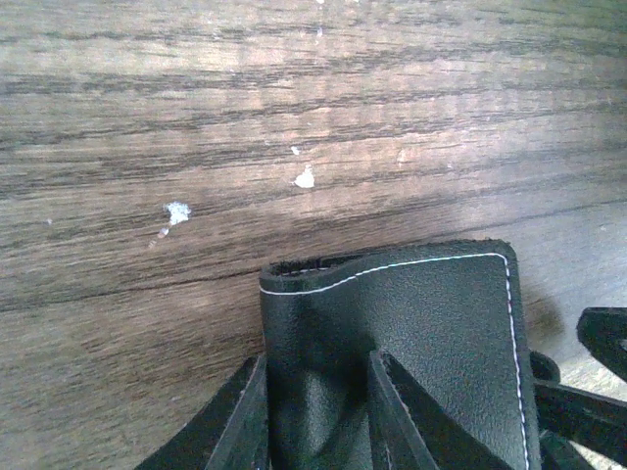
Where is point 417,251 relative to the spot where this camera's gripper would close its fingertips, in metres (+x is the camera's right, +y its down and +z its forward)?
(0.024, -0.031, 0.001)

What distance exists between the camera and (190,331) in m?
0.092

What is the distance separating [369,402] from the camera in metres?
0.090

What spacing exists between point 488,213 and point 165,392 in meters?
0.111

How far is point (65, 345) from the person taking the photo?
0.081 m

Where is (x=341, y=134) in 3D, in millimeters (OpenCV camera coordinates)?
(6, -28, 105)

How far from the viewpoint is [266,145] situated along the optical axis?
9.6 centimetres

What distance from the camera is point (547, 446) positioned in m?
0.104

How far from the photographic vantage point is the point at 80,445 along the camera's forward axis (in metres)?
0.084

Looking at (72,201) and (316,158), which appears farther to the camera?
(316,158)

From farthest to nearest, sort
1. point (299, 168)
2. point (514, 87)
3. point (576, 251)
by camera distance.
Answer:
point (576, 251)
point (514, 87)
point (299, 168)

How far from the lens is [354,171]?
0.107 meters

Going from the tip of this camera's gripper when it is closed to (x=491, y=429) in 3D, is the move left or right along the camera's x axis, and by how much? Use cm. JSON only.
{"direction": "right", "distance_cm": 4.3}

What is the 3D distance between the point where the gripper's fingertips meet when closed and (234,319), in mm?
26

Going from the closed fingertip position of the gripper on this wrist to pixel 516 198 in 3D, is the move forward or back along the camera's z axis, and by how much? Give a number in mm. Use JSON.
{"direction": "forward", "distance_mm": 39}

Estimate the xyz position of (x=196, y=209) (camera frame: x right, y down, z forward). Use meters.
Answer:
(-0.029, -0.007, 0.091)

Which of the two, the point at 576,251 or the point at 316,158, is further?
the point at 576,251

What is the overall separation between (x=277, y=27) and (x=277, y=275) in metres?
0.062

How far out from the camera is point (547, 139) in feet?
0.455

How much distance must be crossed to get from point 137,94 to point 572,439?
134mm

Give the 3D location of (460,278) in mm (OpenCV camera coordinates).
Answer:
(36, 10, 97)

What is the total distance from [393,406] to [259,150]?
0.214ft

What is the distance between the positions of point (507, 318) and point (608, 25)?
131 mm

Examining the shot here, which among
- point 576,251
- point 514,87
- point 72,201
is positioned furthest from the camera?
point 576,251

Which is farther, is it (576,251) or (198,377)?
(576,251)

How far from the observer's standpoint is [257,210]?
0.097 m

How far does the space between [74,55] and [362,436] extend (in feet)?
0.342
